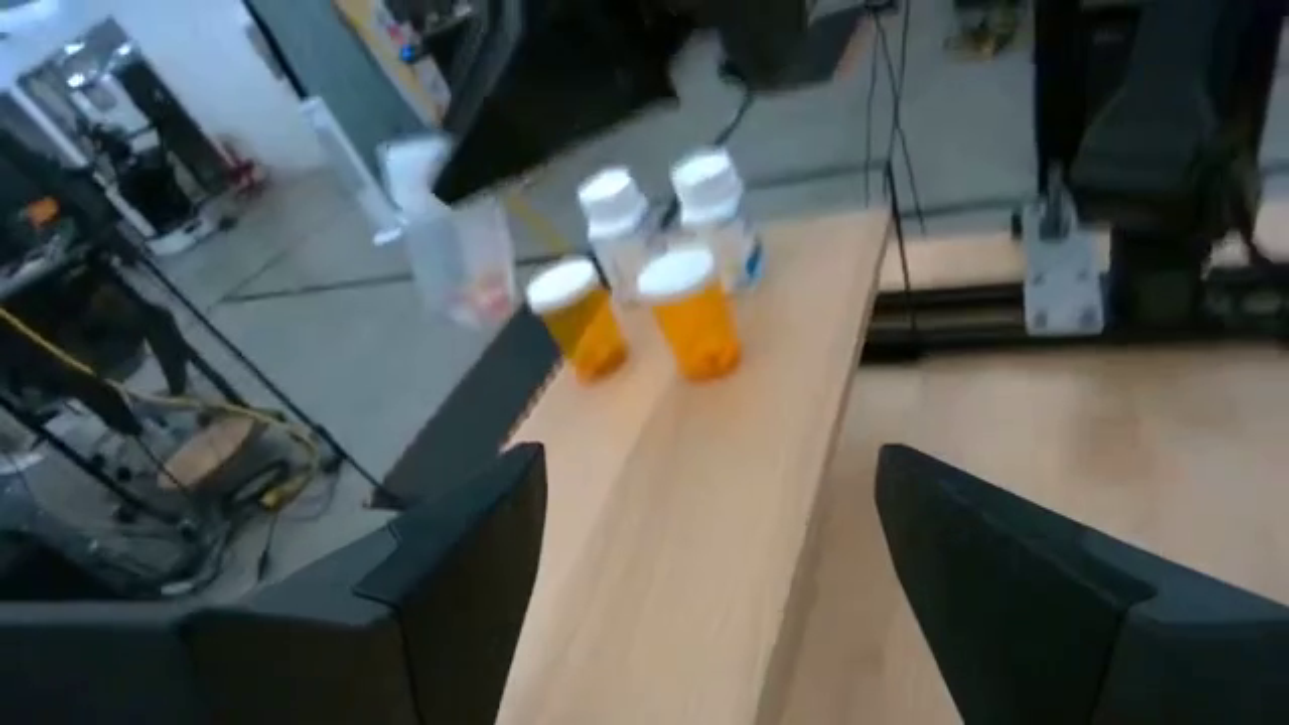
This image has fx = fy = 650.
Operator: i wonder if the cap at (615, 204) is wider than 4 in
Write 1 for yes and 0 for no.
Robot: 0
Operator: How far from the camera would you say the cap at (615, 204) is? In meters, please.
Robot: Roughly 0.439 m
